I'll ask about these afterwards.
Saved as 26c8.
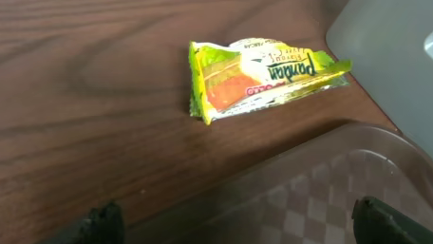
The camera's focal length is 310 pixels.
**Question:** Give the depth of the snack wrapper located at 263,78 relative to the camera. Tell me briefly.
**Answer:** 22.2 cm.

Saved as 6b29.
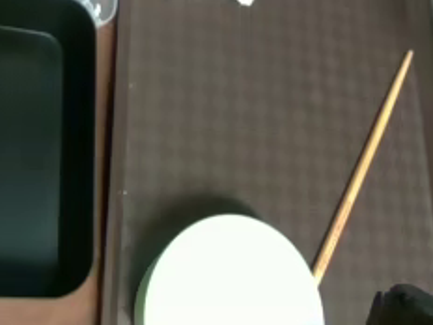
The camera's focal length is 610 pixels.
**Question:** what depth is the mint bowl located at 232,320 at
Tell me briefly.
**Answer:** 40.5 cm.

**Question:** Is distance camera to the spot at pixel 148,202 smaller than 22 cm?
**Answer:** no

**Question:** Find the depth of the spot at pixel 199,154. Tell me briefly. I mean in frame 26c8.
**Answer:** Roughly 19.3 cm from the viewpoint.

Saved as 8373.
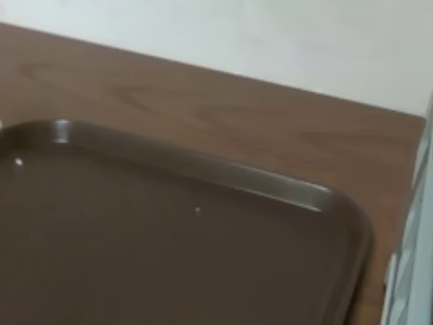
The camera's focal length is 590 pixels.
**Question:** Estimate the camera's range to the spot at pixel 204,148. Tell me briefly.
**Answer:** Roughly 50.8 cm.

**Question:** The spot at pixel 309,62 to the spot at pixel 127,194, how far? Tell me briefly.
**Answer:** Roughly 27.6 cm.

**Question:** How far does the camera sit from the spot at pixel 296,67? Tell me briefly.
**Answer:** 63.0 cm or so.

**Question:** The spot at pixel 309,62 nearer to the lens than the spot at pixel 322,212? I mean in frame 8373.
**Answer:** no

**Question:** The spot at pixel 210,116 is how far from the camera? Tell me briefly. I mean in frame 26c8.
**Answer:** Roughly 19.6 cm from the viewpoint.

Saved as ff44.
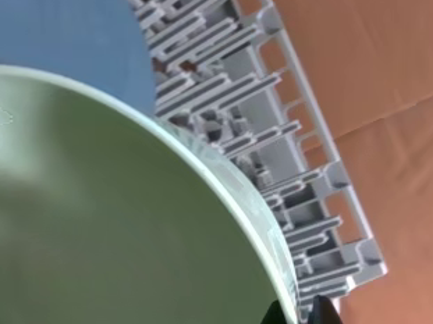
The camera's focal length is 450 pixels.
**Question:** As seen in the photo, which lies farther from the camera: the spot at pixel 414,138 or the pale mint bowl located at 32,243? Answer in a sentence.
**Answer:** The spot at pixel 414,138 sits farther back.

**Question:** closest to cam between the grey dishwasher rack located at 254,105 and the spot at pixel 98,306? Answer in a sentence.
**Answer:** The spot at pixel 98,306 is closer.

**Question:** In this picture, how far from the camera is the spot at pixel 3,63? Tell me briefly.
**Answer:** Estimated at 19.8 cm.

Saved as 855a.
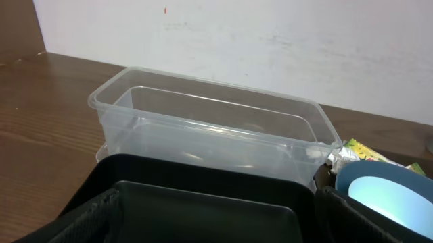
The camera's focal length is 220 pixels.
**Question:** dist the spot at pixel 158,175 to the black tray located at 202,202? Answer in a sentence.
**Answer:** I'd say 6.9 cm.

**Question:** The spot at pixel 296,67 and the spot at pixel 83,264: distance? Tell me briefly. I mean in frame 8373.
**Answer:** Around 35.0 cm.

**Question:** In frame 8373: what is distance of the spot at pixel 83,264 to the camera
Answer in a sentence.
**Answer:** The camera is 37.1 cm from the spot at pixel 83,264.

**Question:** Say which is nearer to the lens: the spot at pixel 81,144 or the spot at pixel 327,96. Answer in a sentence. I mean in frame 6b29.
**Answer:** The spot at pixel 81,144 is nearer the lens.

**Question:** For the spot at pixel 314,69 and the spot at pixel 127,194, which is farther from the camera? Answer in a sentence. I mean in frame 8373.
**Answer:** It's the spot at pixel 314,69.

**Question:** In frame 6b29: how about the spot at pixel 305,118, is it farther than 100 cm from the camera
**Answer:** no

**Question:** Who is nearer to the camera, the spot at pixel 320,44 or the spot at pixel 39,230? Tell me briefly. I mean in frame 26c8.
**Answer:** Should be the spot at pixel 39,230.

